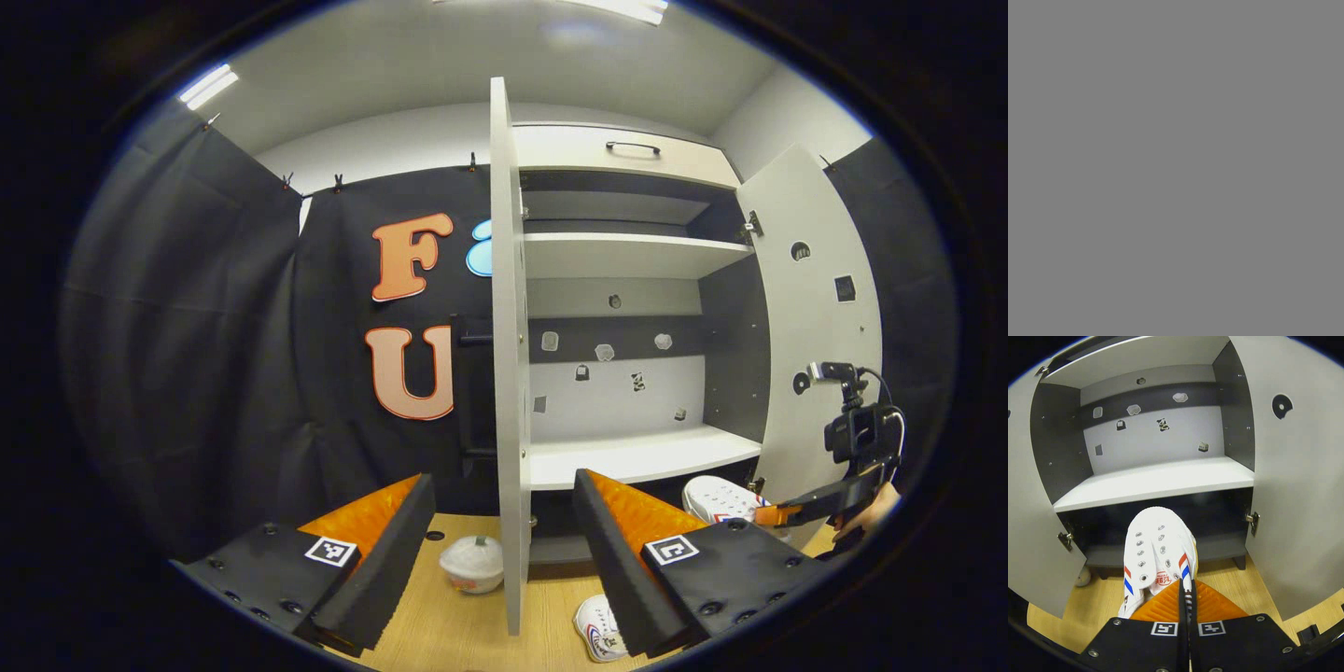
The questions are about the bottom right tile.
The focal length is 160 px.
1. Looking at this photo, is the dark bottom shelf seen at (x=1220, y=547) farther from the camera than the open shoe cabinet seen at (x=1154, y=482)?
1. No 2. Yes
2.
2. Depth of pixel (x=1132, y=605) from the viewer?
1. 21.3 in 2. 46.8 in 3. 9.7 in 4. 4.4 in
4.
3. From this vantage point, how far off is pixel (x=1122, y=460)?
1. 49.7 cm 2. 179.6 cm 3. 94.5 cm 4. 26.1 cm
1.
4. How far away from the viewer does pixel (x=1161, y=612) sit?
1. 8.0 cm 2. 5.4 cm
1.
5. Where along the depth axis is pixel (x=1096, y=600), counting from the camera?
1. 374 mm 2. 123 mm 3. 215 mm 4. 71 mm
1.
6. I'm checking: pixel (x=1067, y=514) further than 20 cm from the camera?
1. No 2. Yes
2.
